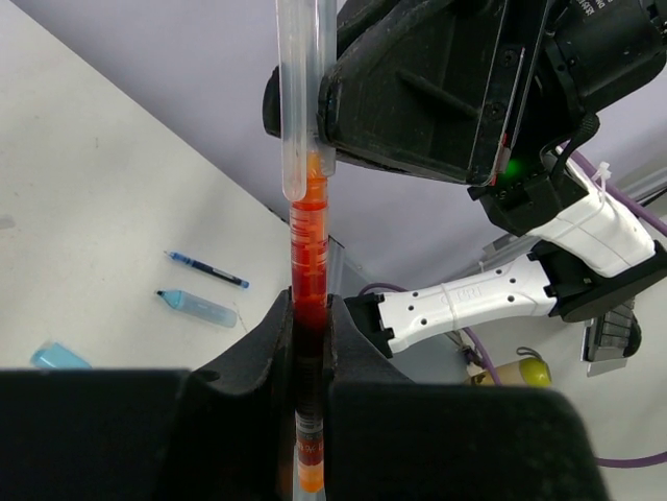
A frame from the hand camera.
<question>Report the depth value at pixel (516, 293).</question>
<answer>Approx. 454 millimetres</answer>
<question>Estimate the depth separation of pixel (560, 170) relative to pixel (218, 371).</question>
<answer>Approx. 177 millimetres</answer>
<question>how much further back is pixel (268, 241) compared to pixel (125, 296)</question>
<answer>Approx. 223 millimetres</answer>
